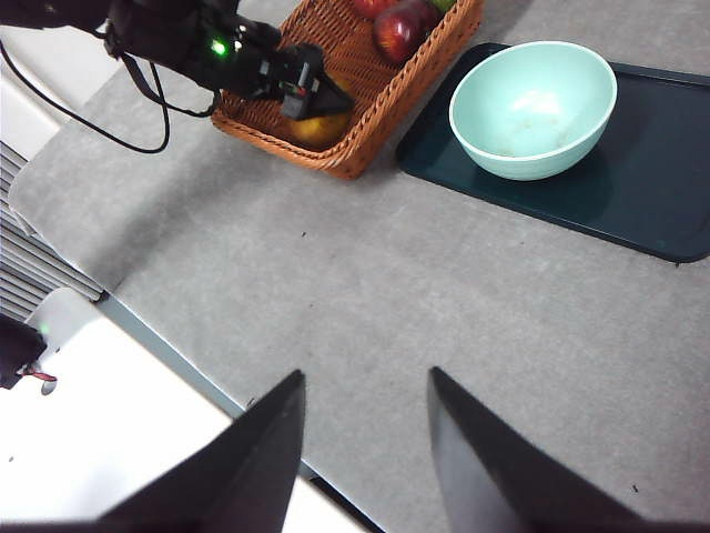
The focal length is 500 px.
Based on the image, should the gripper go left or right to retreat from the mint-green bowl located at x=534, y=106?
left
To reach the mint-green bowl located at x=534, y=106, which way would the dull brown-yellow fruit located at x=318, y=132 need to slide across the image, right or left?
right
